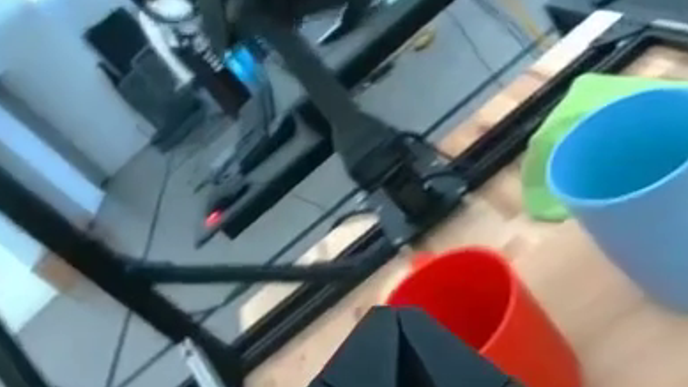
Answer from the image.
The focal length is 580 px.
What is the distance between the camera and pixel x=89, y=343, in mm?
3797 mm

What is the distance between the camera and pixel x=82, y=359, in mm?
3654 mm

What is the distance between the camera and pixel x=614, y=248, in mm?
286 mm

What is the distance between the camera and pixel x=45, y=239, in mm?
710 mm

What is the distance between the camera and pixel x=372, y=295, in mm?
773 mm

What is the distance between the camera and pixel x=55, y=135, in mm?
4920 mm

